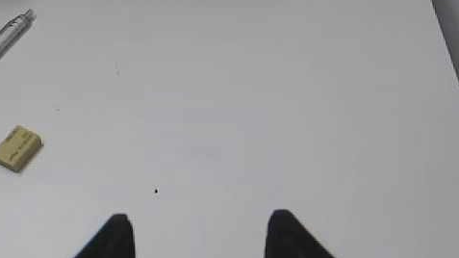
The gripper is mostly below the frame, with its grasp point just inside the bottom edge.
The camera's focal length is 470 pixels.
Is the eraser inside 0.6 m of the manipulator's finger tips? yes
